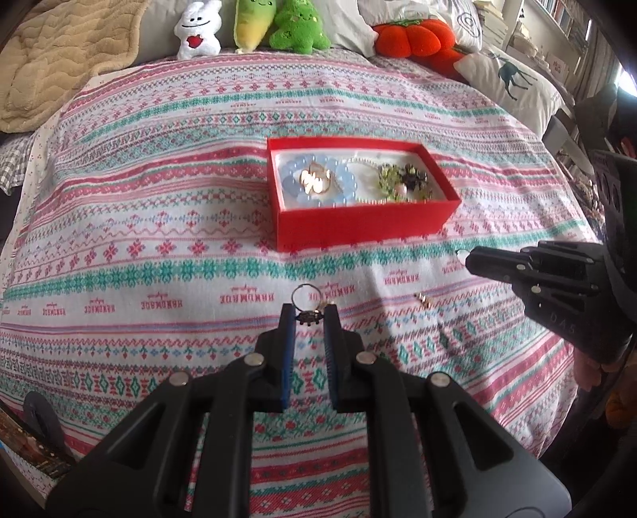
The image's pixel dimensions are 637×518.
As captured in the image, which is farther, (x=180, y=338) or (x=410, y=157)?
(x=410, y=157)

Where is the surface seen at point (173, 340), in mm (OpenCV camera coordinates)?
(-102, 68, 157)

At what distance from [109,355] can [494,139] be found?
27.79 inches

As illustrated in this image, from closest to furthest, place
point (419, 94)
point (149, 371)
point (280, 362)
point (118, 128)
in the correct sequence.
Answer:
1. point (280, 362)
2. point (149, 371)
3. point (118, 128)
4. point (419, 94)

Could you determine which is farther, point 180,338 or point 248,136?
point 248,136

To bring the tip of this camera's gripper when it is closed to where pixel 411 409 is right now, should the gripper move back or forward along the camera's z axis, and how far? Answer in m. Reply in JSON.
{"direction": "back", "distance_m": 0.066}

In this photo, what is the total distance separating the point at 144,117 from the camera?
0.293 meters

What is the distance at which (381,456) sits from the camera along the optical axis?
4.0 centimetres

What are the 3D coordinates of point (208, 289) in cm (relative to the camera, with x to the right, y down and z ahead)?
(-7.5, 2.9, 17.1)

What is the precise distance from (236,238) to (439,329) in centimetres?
20.2

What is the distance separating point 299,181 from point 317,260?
0.233 ft

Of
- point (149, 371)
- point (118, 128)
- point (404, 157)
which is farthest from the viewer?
point (118, 128)

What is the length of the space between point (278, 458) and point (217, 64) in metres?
0.548

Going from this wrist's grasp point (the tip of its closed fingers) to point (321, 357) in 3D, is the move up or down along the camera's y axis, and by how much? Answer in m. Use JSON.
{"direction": "down", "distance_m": 0.044}

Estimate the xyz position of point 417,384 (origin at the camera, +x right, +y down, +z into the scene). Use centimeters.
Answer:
(3.8, 4.6, 6.9)

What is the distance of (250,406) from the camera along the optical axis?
0.212 ft

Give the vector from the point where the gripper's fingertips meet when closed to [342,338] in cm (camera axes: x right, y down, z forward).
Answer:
(1.4, 0.0, -3.8)

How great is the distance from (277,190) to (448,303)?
0.190m

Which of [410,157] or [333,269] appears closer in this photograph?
[333,269]

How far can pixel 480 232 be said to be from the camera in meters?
0.257

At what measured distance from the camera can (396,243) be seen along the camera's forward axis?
236 mm

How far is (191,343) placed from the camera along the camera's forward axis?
15.9 centimetres

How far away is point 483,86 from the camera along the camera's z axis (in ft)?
1.722

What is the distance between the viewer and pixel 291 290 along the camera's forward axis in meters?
0.195

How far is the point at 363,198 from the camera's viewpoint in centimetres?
21.7

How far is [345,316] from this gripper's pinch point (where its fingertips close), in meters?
0.076

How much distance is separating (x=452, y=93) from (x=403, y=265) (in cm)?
48.0
